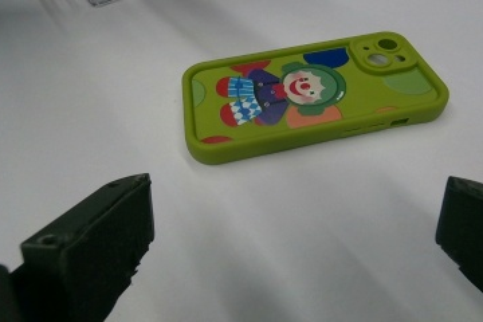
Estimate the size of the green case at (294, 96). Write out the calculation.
True size ≈ 14.9 cm
Opposite edges: (184, 118), (430, 69)
Apparent size = sqrt((430 - 184)^2 + (118 - 69)^2) = 251 px
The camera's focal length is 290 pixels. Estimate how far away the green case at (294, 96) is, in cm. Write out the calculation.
Distance = focal length * true size / apparent size = 290 * 14.9 / 251 = 17.2 cm
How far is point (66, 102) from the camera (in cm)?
19.8
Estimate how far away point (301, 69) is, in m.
0.184
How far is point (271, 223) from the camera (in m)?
0.138
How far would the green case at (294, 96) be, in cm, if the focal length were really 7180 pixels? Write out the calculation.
Distance = focal length * true size / apparent size = 7180 * 14.9 / 251 = 426.2 cm
